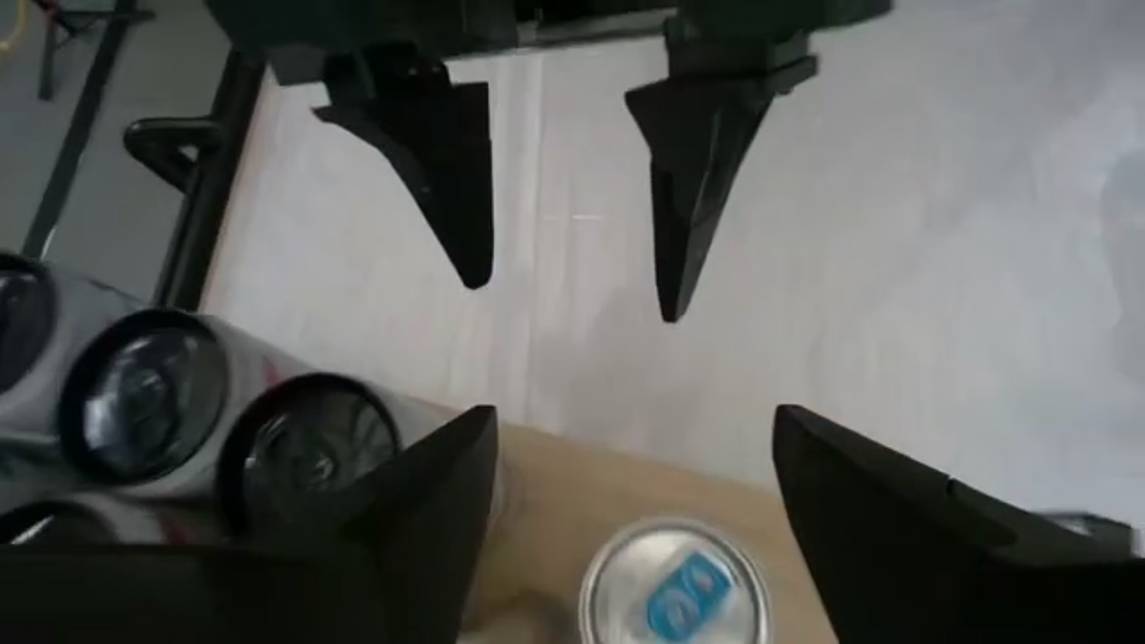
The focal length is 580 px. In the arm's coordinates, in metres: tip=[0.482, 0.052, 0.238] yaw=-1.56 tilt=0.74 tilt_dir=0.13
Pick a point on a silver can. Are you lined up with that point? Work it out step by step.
Silver can: at (61, 306)
Spot straight below the gripper: (645, 511)
Error right in the picture ≈ -0.182 m
Error up in the picture ≈ 0.053 m
Picture right, in the arm's axes = (cos(yaw), sin(yaw)) = (cos(-1.56), sin(-1.56)) = (0.011, -1.000)
Picture up, in the arm's axes = (-sin(yaw), cos(yaw)) = (1.000, 0.011)
Move = error right · picture right + error up · picture up = -0.182 · (0.011, -1.000) + 0.053 · (1.000, 0.011) = (0.051, 0.183) m
Goal = tip + move = (0.482, 0.052) + (0.051, 0.183) = (0.533, 0.235) m
Length of the move = √(0.051² + 0.183²) = 0.190 m
Lined up (within 0.02 m)? 0.190 ≥ 0.02, so no
